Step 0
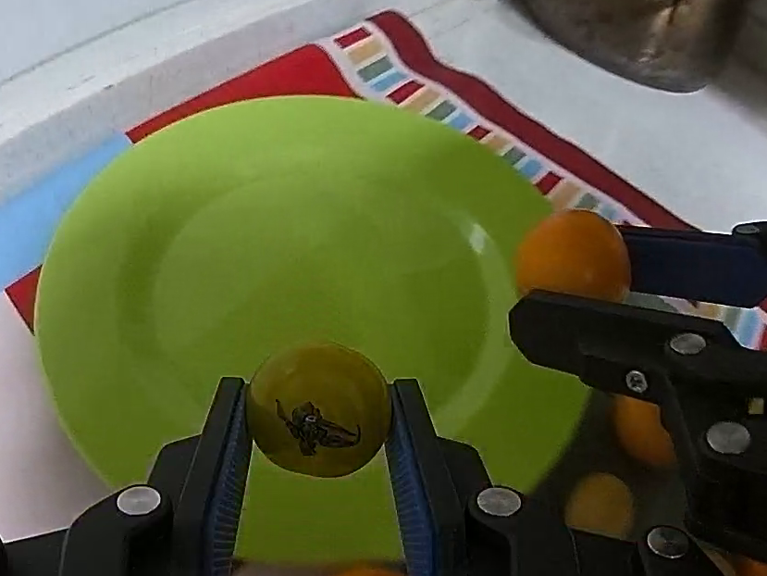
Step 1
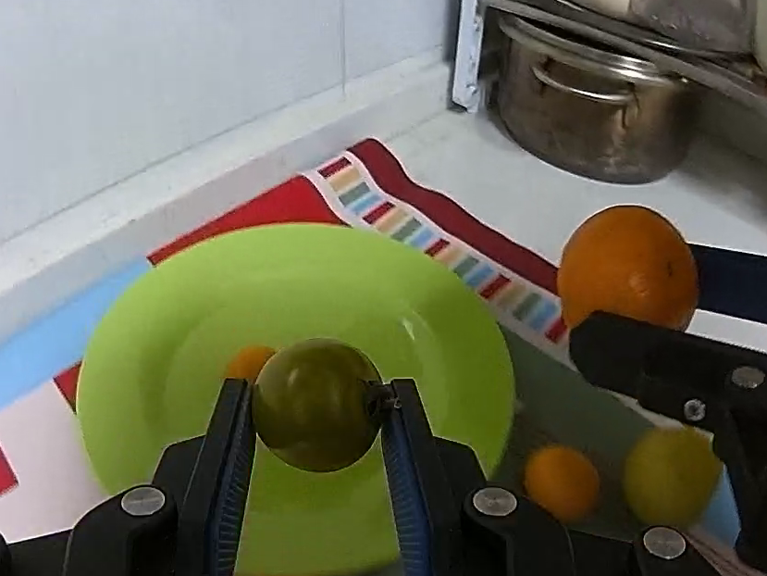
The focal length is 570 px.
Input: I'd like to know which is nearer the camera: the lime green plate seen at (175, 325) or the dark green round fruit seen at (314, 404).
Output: The dark green round fruit.
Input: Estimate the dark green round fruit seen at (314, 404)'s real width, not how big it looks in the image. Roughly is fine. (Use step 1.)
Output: 2 cm.
